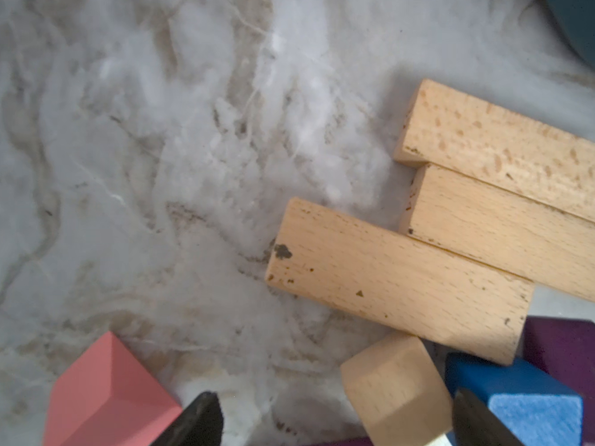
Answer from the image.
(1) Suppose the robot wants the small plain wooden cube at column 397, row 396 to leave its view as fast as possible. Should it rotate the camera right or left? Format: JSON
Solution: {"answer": "left"}
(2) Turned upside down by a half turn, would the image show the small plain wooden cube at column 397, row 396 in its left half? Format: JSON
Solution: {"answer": "yes"}
